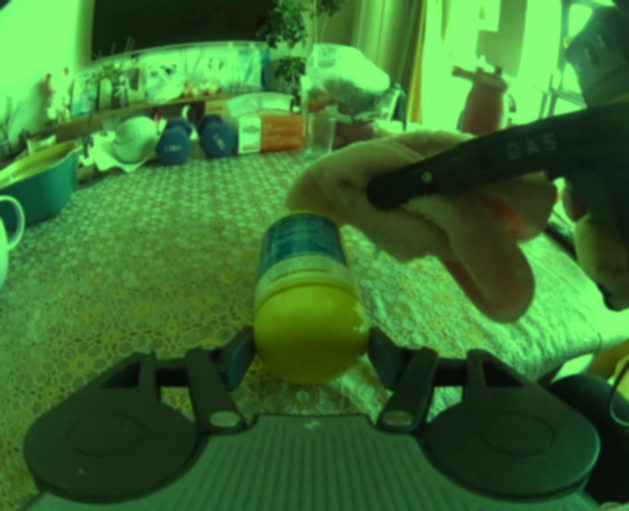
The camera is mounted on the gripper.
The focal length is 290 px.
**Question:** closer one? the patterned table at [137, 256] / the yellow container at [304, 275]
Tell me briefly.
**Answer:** The yellow container is nearer.

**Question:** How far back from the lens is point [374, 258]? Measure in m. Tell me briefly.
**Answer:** It's about 0.273 metres away.

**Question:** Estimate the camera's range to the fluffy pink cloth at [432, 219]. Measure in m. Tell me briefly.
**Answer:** It's 0.152 metres away.

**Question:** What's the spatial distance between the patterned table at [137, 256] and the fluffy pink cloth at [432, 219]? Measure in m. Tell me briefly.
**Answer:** They're about 0.247 metres apart.

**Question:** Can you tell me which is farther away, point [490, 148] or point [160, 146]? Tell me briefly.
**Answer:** I'd go with point [160, 146].

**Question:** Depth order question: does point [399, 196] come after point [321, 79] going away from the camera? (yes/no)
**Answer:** no

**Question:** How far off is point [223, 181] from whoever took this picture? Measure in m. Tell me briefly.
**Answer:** Looks like 0.390 metres.

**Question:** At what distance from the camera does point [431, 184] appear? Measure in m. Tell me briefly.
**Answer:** Looks like 0.139 metres.

